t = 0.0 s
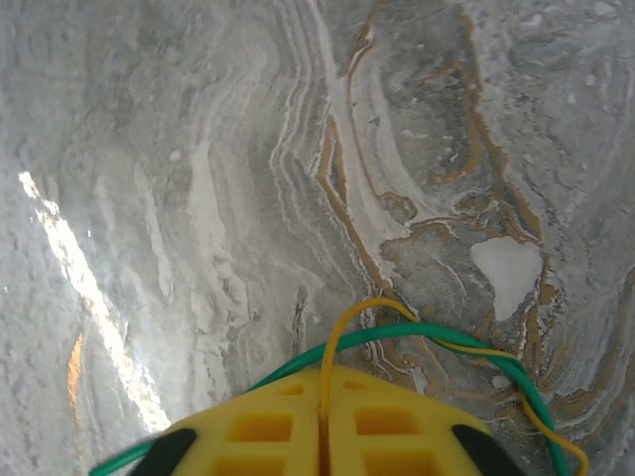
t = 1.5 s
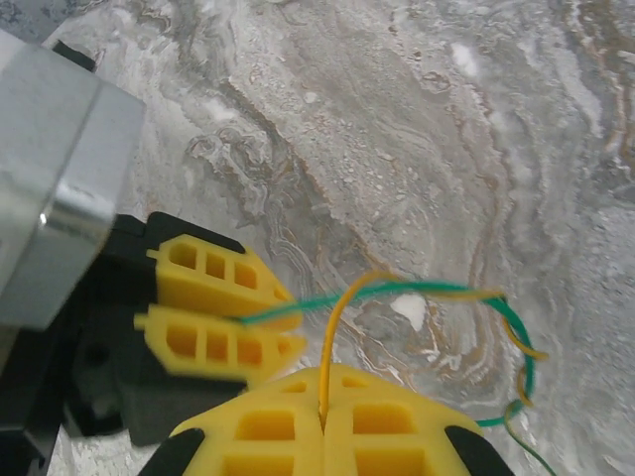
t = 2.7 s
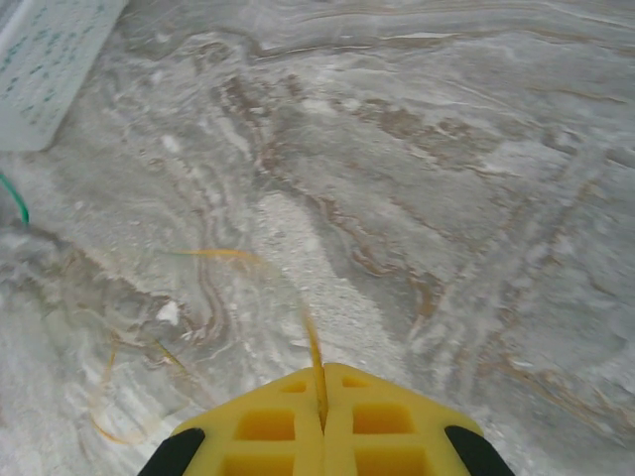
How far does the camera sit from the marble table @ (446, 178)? 28.6 cm.
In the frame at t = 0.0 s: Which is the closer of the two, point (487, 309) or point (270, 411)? Point (270, 411).
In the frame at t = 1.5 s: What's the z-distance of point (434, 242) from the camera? 23.3 cm.
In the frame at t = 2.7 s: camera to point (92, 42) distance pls 50.3 cm.
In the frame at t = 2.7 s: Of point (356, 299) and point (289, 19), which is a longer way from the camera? Point (289, 19).
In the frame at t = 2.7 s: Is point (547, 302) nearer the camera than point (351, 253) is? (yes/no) Yes.
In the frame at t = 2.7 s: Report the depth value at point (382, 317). 25.8 cm.
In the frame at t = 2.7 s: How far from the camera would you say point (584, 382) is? 21.1 cm.
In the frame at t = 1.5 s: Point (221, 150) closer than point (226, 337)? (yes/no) No.
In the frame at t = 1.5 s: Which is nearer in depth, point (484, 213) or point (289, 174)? Point (484, 213).
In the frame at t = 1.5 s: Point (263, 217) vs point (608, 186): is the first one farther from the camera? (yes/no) Yes.
